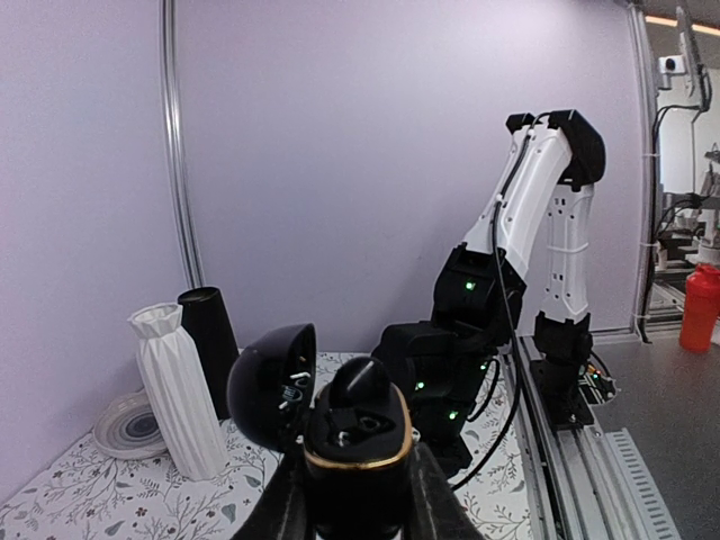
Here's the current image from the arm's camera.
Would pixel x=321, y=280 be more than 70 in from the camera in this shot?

no

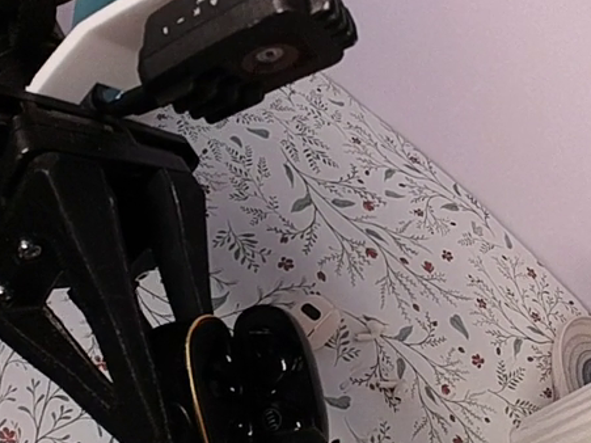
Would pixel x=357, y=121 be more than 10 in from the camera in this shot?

yes

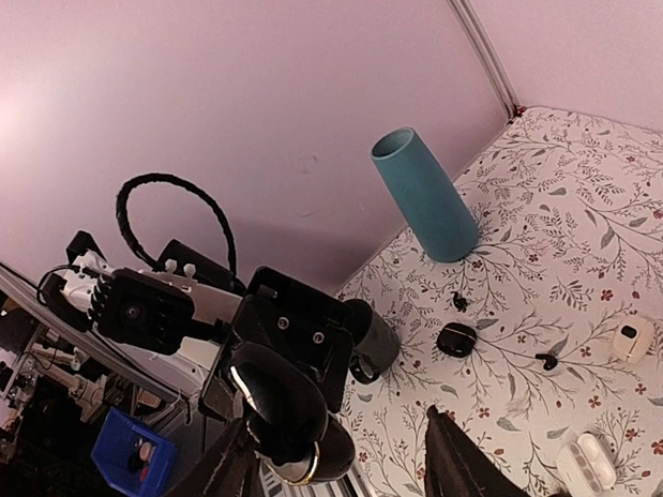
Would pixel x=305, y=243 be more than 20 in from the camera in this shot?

yes

